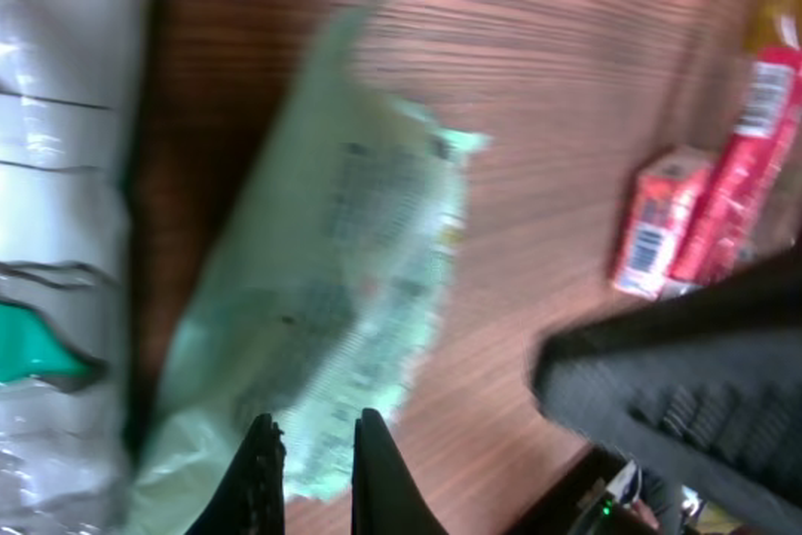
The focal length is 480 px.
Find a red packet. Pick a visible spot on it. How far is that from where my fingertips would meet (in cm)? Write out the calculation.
Where the fingertips would meet: at (325, 439), depth ≈ 9.5 cm
Red packet: at (672, 180), depth ≈ 24.4 cm
Ahead = object depth - fingertip depth = 24.4 - 9.5 = 14.9 cm
Right of the fingertips ≈ 17.6 cm
Down from the fingertips ≈ -7.9 cm
Total distance = √(ahead² + right² + down²) = √(14.9² + 17.6² + (-7.9)²) = 24.4 cm
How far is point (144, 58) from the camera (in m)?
0.09
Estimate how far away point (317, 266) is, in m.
0.10
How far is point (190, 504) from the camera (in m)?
0.10
